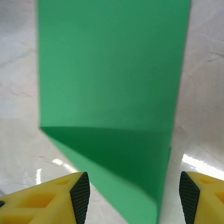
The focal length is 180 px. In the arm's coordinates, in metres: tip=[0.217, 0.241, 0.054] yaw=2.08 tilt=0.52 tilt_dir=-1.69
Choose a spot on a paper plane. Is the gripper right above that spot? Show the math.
Paper plane: at (110, 84)
Spot straight below the gripper: (160, 150)
Offset right in the picture ≈ -0.042 m
Offset up in the picture ≈ 0.048 m
Picture right, in the arm's axes = (cos(yaw), sin(yaw)) = (cos(2.08), sin(2.08)) = (-0.487, 0.873)
Picture up, in the arm's axes = (-sin(yaw), cos(yaw)) = (-0.873, -0.487)
Move = offset right × picture right + offset up × picture up = -0.042 × (-0.487, 0.873) + 0.048 × (-0.873, -0.487) = (-0.021, -0.060) m
Target = tip + move = (0.217, 0.241) + (-0.021, -0.060) = (0.196, 0.181) m
Distance to move = √((-0.021)² + (-0.060)²) = 0.064 m
Lined up (within 0.02 m)? 0.064 ≥ 0.02, so no
